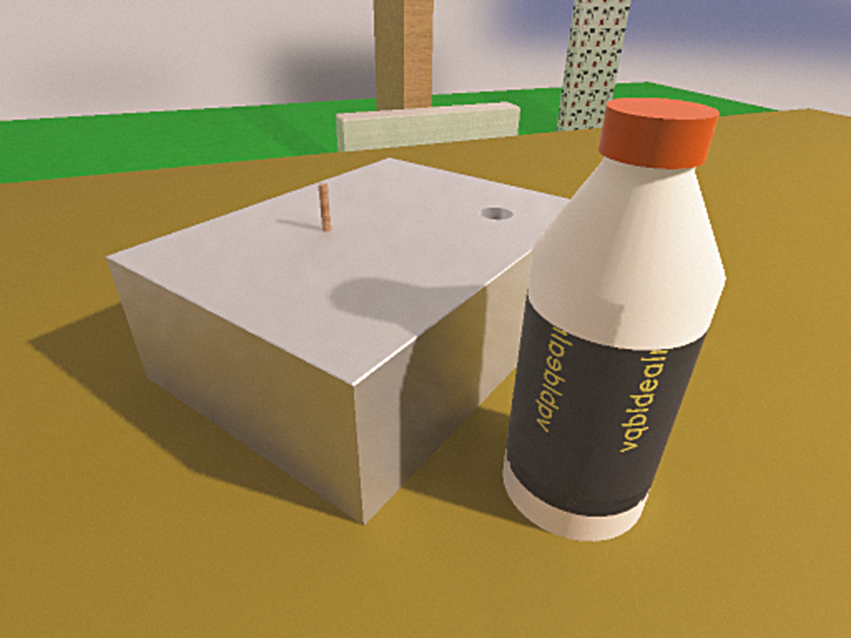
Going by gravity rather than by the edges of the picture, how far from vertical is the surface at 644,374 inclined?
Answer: about 0 deg
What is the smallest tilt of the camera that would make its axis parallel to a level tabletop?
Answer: about 33 deg
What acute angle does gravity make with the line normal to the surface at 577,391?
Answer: about 90 deg
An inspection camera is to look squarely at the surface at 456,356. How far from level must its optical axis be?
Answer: about 0 deg
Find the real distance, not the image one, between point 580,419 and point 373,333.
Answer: about 8 cm
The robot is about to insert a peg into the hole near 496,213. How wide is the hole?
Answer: about 2 cm
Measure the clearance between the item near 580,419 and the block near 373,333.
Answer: about 3 cm
